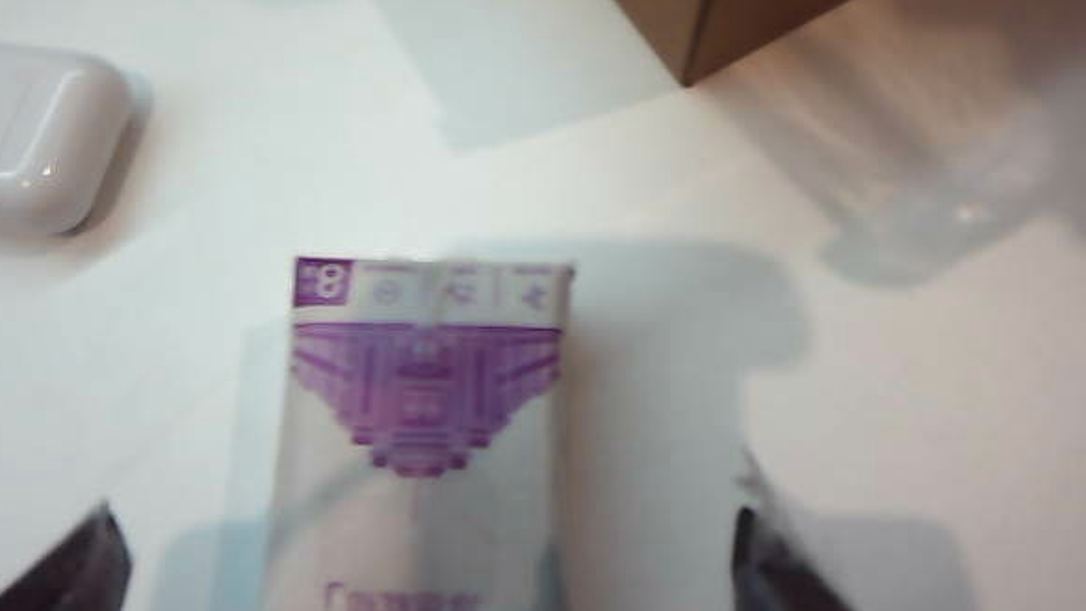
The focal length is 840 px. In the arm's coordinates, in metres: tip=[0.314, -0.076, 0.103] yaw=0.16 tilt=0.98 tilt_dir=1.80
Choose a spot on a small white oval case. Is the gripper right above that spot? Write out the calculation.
Small white oval case: at (10, 138)
Going straight down, the gripper lands at: (470, 568)
Offset right in the image ~ -0.103 m
Offset up in the image ~ 0.083 m
Image right, in the arm's axes = (cos(yaw), sin(yaw)) = (cos(0.16), sin(0.16)) = (0.987, 0.159)
Image up, in the arm's axes = (-sin(yaw), cos(yaw)) = (-0.159, 0.987)
Move = offset right * image right + offset up * image up = -0.103 * (0.987, 0.159) + 0.083 * (-0.159, 0.987) = (-0.115, 0.066) m
Goal = tip + move = (0.314, -0.076) + (-0.115, 0.066) = (0.199, -0.010) m
Length of the move = sqrt((-0.115)**2 + 0.066**2) = 0.133 m
Lined up (within 0.02 m)? 0.133 >= 0.02, so no
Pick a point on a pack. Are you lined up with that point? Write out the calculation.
Pack: at (427, 446)
Going straight down, the gripper lands at: (470, 568)
Offset right in the image ~ -0.007 m
Offset up in the image ~ 0.018 m
Image right, in the arm's axes = (cos(yaw), sin(yaw)) = (cos(0.16), sin(0.16)) = (0.987, 0.159)
Image up, in the arm's axes = (-sin(yaw), cos(yaw)) = (-0.159, 0.987)
Move = offset right * image right + offset up * image up = -0.007 * (0.987, 0.159) + 0.018 * (-0.159, 0.987) = (-0.010, 0.017) m
Goal = tip + move = (0.314, -0.076) + (-0.010, 0.017) = (0.304, -0.059) m
Length of the move = sqrt((-0.010)**2 + 0.017**2) = 0.01972 m
Lined up (within 0.02 m)? 0.01972 < 0.02, so yes
